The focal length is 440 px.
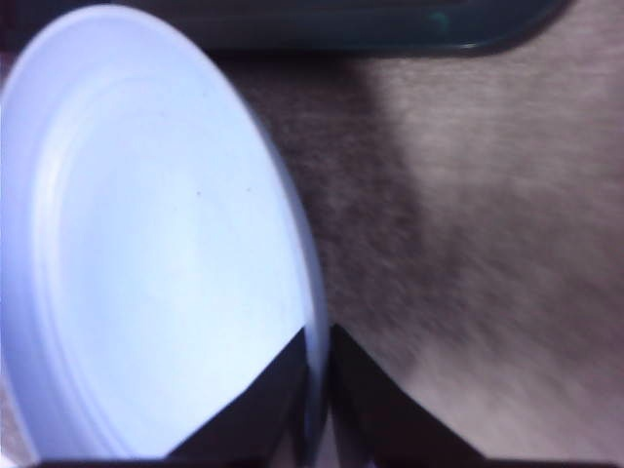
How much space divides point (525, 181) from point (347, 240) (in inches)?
2.06

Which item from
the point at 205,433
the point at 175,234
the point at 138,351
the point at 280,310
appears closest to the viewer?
the point at 205,433

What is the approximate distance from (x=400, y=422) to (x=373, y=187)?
72mm

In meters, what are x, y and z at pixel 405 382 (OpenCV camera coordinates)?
(0.025, 0.045, 0.132)

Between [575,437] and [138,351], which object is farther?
[138,351]

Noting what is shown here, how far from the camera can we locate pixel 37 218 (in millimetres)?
208

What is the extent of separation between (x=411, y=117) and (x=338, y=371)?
2.79 inches

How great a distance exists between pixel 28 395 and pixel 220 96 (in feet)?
0.57

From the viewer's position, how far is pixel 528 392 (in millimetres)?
115

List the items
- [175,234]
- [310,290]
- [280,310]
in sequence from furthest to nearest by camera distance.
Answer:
1. [175,234]
2. [280,310]
3. [310,290]

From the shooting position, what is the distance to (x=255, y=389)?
0.09 metres

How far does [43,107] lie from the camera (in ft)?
0.58

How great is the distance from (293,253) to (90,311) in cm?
14.8

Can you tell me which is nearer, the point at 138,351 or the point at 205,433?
the point at 205,433

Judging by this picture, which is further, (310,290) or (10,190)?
(10,190)

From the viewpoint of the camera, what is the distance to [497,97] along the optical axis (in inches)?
4.37

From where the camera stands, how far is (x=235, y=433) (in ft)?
0.23

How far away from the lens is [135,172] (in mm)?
169

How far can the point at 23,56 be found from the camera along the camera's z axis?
16.2cm

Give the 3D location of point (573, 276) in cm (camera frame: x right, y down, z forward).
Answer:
(6.1, 1.0, 10.7)

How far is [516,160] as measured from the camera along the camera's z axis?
0.11 metres

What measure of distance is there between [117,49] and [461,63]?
0.353 ft

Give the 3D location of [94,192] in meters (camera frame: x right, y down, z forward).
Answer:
(-0.096, -0.017, 0.188)
